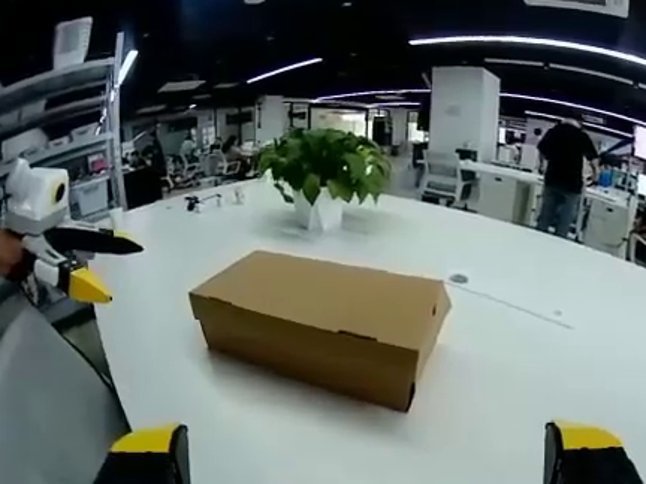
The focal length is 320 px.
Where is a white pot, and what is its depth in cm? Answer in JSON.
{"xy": [322, 217], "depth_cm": 86.5}
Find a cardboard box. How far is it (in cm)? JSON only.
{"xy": [344, 329], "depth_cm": 30.6}
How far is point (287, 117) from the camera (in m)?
5.791
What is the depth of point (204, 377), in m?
0.357
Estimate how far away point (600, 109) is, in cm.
403.5
